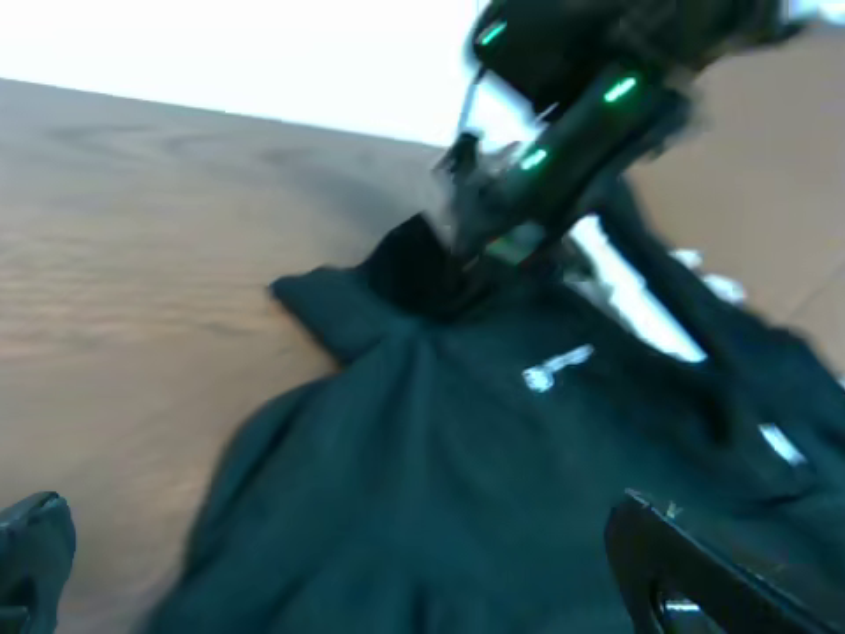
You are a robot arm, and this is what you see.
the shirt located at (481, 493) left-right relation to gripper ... right
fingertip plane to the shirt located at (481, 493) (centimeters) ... 19.0
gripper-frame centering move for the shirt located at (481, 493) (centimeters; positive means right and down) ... (8.4, 17.3)
